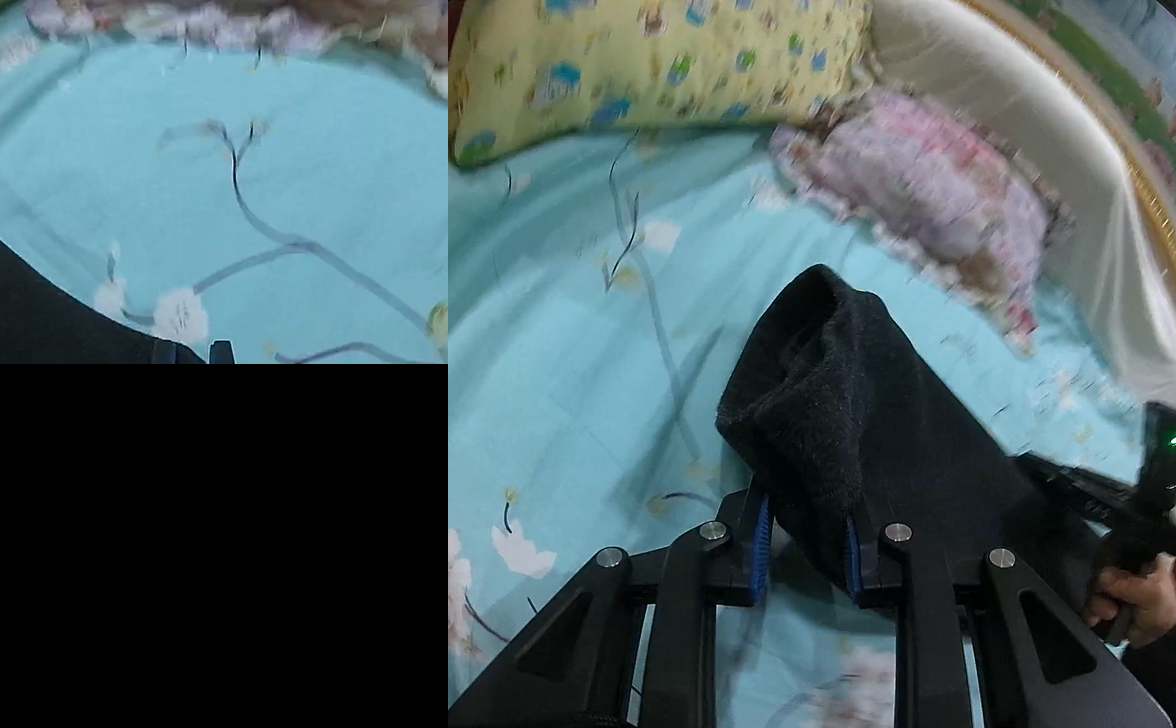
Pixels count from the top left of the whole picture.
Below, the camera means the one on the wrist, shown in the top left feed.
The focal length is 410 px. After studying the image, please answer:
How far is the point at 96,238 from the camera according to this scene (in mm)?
194

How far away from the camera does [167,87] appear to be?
262mm

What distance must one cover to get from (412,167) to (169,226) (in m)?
0.13

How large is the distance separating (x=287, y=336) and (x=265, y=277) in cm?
2.8

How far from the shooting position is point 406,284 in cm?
15.7

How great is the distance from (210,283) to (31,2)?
1.167ft

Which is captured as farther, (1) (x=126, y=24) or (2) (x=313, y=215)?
(1) (x=126, y=24)

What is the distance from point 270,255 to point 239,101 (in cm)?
10.4

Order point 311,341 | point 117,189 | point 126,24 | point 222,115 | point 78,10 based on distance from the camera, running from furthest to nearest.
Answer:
point 78,10 → point 126,24 → point 222,115 → point 117,189 → point 311,341

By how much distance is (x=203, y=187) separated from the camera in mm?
204

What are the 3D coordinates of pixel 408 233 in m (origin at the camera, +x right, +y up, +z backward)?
(0.084, -0.021, -0.171)

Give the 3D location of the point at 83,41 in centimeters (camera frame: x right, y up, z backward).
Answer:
(-11.5, 12.4, -32.0)

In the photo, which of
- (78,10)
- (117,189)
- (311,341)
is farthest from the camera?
(78,10)

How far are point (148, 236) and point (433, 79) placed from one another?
0.19m

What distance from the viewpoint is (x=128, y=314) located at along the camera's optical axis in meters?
0.17

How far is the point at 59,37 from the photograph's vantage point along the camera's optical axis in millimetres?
336

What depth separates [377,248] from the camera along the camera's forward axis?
0.17m

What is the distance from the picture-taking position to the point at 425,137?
205mm

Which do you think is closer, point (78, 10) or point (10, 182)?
point (10, 182)

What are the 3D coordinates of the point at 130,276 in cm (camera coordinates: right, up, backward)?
(-4.2, -4.2, -17.7)

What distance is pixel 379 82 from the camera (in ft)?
0.77

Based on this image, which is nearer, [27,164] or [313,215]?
[313,215]

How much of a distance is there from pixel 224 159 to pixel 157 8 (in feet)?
0.60
